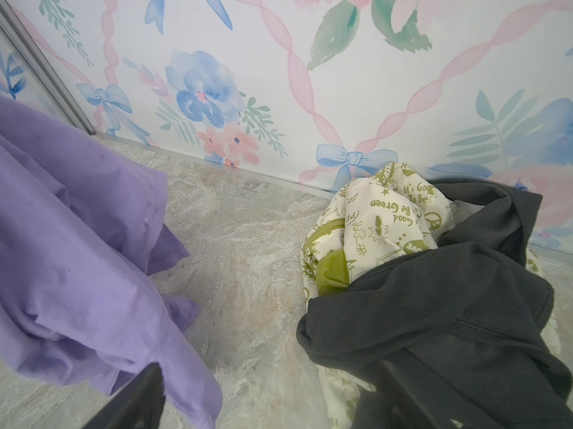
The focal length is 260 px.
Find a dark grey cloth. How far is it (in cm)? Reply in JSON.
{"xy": [434, 326], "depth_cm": 27.4}
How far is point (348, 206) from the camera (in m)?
0.407
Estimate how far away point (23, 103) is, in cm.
56.7
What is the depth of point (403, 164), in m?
0.439
